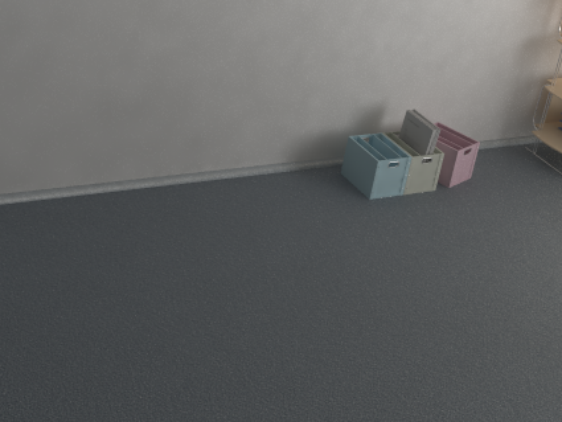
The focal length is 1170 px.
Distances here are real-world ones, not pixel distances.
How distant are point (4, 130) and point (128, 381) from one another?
4.08 feet

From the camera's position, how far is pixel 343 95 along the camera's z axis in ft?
17.4

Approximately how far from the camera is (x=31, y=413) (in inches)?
144

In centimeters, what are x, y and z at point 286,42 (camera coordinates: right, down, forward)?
(2, -72, 499)

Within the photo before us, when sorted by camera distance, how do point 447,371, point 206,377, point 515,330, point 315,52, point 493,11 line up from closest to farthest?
point 206,377
point 447,371
point 515,330
point 315,52
point 493,11

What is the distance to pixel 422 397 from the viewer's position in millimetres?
4040

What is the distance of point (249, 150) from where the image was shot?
5194 millimetres

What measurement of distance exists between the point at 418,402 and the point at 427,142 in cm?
159

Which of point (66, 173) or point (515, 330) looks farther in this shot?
point (66, 173)

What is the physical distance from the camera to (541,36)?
5.74m

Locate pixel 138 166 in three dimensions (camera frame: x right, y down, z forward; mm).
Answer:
(-600, -191, 4940)

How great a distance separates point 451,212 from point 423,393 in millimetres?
1362

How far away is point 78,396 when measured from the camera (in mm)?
3755

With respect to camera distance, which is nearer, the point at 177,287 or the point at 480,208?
the point at 177,287

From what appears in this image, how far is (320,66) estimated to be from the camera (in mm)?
5153

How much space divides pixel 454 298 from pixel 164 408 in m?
1.37

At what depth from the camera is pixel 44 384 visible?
3.78 m

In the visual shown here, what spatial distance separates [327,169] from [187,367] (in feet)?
5.52

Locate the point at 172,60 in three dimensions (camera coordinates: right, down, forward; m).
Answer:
(-0.44, -0.62, 4.76)

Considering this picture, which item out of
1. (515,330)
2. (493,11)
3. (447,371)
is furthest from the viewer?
(493,11)

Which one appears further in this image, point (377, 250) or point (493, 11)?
point (493, 11)

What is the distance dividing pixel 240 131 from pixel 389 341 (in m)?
1.29

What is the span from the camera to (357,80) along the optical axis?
209 inches
